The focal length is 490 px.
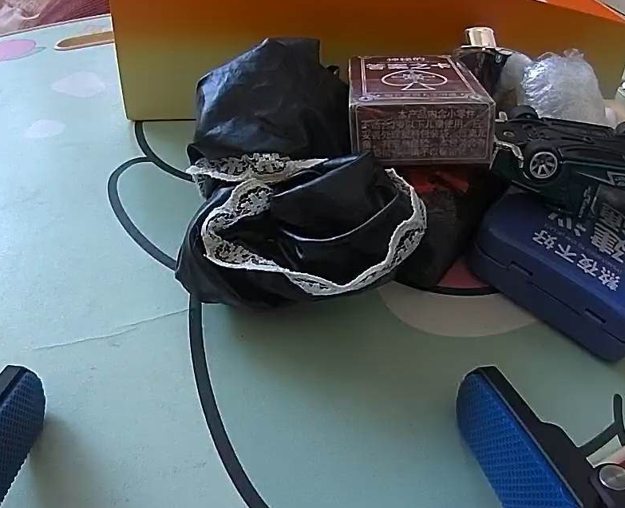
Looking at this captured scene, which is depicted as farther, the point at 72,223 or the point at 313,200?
the point at 72,223

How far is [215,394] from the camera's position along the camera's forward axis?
0.389 feet

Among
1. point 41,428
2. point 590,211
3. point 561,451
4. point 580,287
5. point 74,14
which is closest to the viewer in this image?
point 561,451

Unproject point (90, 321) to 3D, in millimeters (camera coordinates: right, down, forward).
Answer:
(-63, 20, 129)

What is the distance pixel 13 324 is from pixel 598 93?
0.211 metres

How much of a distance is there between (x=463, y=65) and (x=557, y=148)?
40 millimetres

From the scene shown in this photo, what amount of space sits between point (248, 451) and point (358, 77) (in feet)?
0.354

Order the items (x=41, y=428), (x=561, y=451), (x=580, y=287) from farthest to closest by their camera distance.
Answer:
(x=580, y=287) > (x=41, y=428) > (x=561, y=451)

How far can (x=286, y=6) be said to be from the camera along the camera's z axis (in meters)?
0.162

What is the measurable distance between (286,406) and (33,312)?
7.9cm

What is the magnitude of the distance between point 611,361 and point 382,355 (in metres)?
0.075

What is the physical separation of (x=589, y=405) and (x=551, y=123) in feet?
0.284

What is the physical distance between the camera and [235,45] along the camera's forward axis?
0.174 metres

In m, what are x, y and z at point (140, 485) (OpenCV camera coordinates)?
(-0.038, 0.054, 0.099)

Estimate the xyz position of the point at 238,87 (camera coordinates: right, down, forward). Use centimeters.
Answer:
(-2.0, -4.6, 12.9)

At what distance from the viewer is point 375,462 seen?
0.110 meters

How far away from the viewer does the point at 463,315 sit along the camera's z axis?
14.3 centimetres

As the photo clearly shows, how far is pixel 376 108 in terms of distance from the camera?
0.128m

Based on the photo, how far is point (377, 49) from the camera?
0.573ft

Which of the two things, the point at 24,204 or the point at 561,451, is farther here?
the point at 24,204

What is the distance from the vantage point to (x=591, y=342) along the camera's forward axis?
13.0cm

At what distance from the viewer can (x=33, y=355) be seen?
0.119m

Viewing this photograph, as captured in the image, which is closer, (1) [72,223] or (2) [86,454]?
(2) [86,454]
